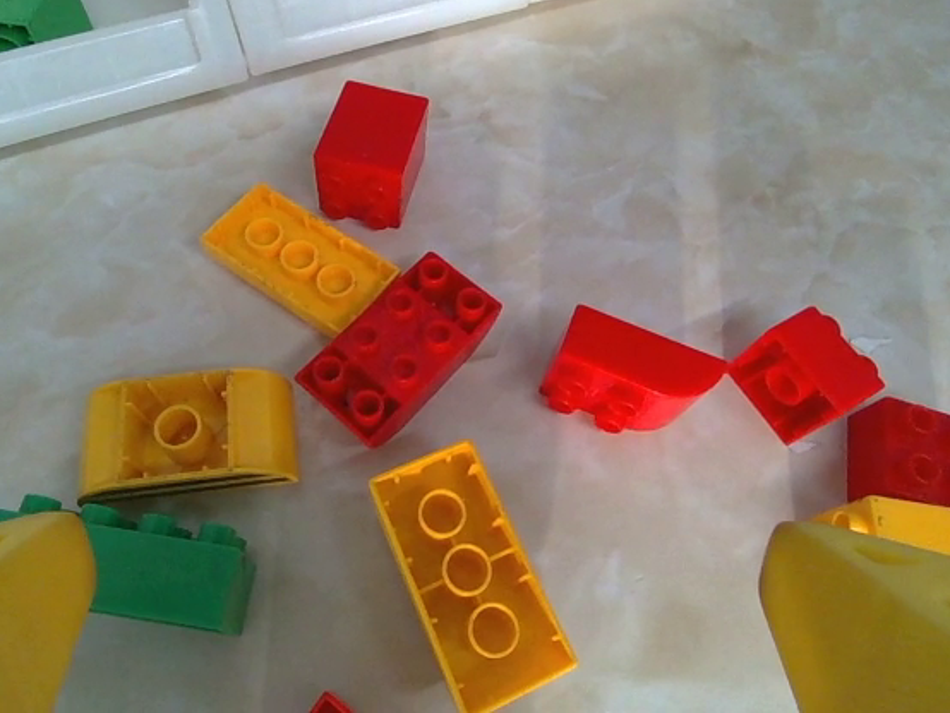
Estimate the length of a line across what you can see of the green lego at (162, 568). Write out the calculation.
Physical span ≈ 2.5 cm
Edges: (154, 622), (171, 519)
Apparent span = sqrt((171 - 154)^2 + (622 - 519)^2) = 104 px
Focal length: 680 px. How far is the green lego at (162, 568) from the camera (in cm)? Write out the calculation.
Depth = focal length * physical span / apparent span = 680 * 2.5 / 104 = 16.3 cm
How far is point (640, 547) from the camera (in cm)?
20.4
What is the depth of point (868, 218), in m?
0.270
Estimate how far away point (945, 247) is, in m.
0.264
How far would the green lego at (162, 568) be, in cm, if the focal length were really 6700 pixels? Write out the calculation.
Depth = focal length * physical span / apparent span = 6700 * 2.5 / 104 = 161.1 cm
